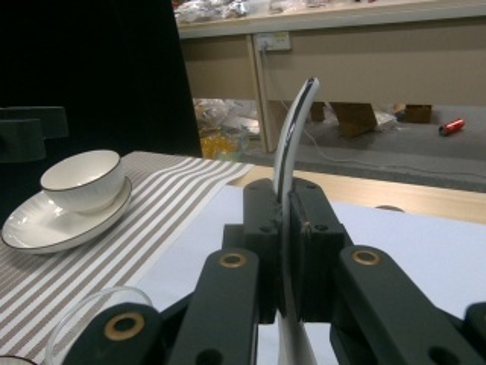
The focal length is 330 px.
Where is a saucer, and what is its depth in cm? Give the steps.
Location: (44, 230)
Edge pixels: (2, 229), (127, 209)
Size in the image = sqrt((127 - 2)^2 + (229 - 209)^2) = 127 px
Actual size ≈ 17.3 cm
Distance from the camera = focal length * actual size / size in the image = 330 * 17.3 / 127 = 45.0 cm
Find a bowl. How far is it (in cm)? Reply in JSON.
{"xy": [75, 193], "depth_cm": 44.1}
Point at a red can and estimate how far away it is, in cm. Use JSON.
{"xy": [451, 126], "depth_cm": 186.9}
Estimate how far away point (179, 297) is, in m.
0.349
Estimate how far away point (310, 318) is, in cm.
8.1
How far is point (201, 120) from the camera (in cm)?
244.5
